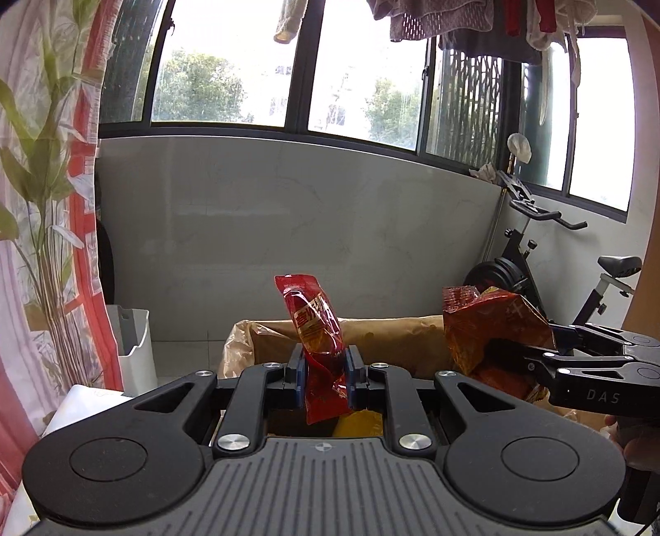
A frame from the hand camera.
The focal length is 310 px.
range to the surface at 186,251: 1.291 meters
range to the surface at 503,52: 0.919 meters
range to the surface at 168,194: 1.173 meters
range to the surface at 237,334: 0.282 meters
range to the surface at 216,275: 1.382 meters
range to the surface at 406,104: 1.517 meters
